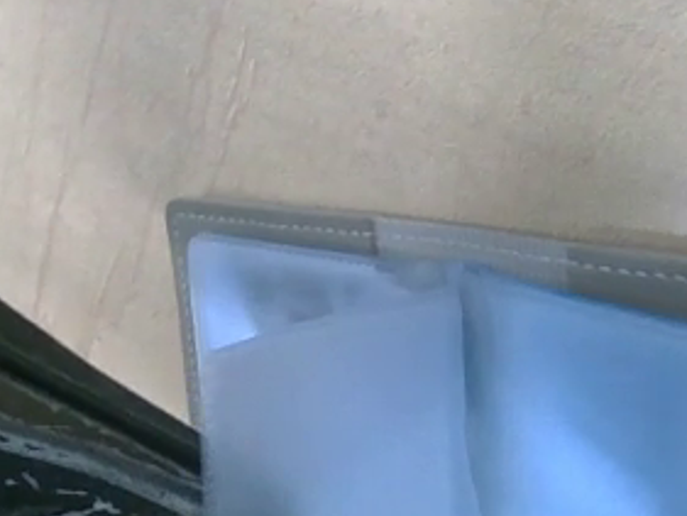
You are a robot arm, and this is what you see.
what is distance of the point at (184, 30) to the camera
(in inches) 9.0 inches or so.
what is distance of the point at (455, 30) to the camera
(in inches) 7.2 inches or so.
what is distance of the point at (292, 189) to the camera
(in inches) 8.6 inches or so.
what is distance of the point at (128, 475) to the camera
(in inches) 5.7 inches or so.
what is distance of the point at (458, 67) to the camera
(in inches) 7.3 inches or so.
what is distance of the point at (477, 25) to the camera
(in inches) 7.1 inches or so.
